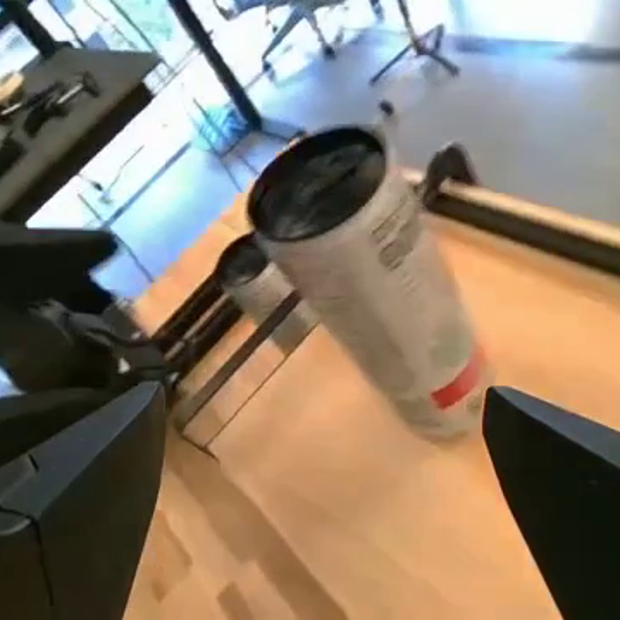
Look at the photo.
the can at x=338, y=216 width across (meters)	0.05
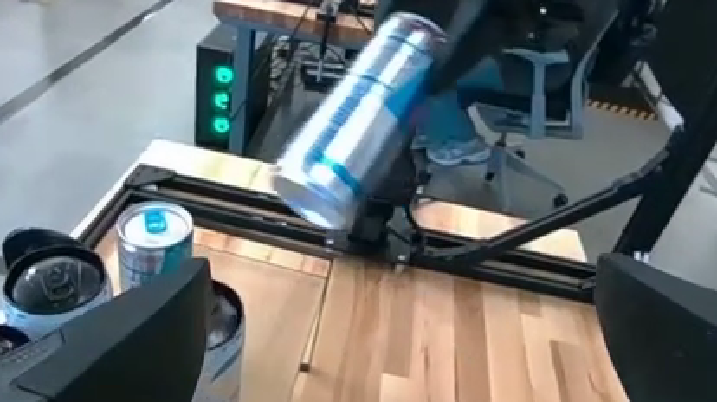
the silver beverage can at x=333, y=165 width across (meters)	0.05
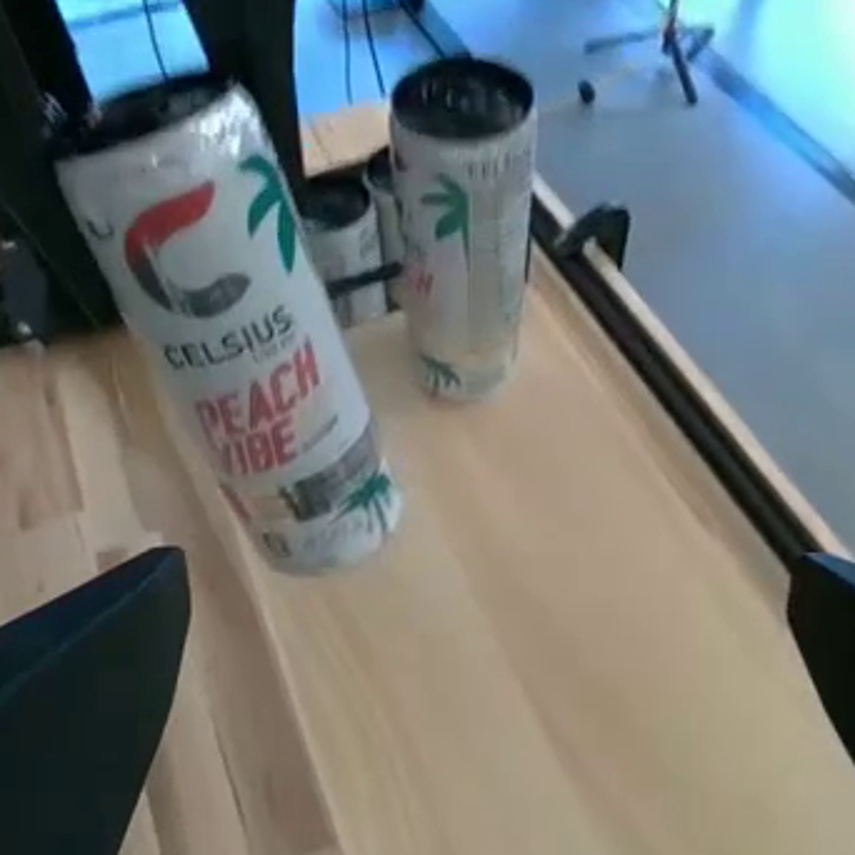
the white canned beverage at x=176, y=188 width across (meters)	0.05
